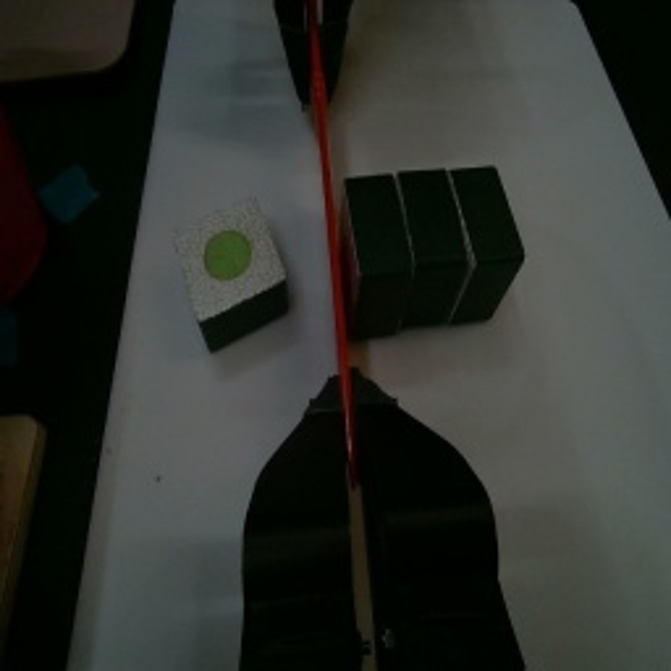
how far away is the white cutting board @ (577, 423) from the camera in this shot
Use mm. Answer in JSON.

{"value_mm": 149}

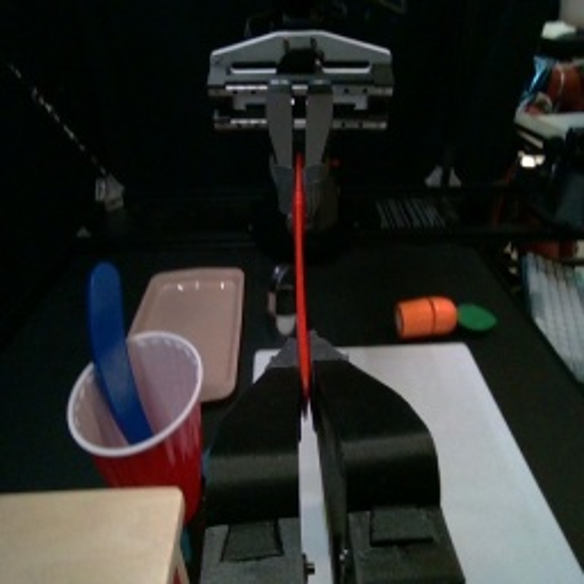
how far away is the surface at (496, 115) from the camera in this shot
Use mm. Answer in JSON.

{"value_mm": 723}

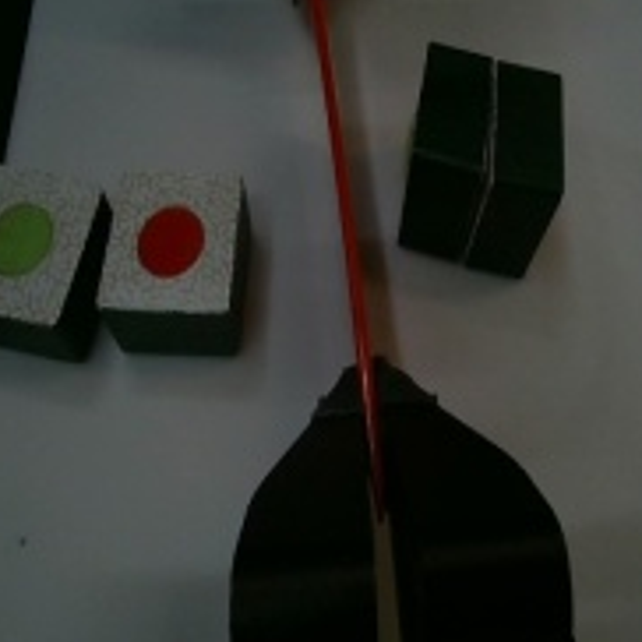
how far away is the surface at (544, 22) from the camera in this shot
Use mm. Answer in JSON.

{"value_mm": 202}

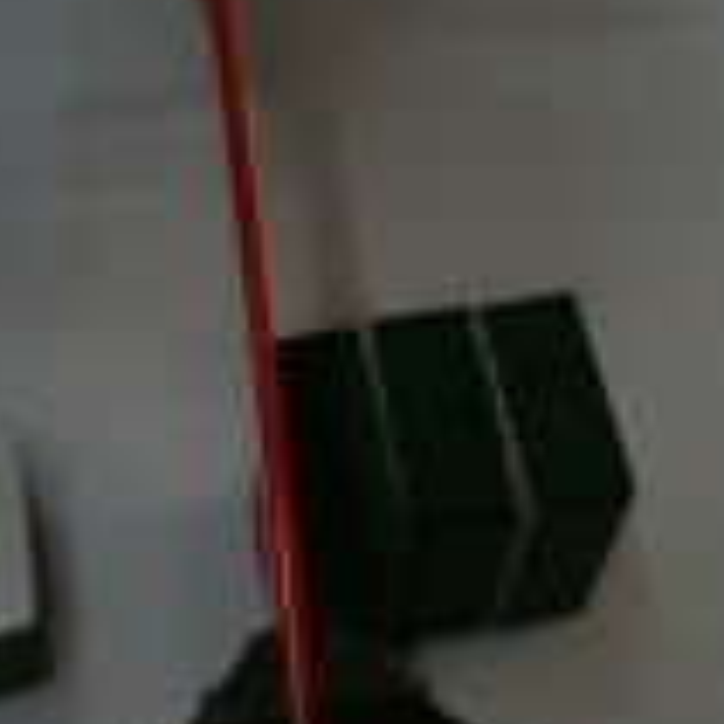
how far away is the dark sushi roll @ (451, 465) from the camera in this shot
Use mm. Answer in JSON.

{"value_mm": 175}

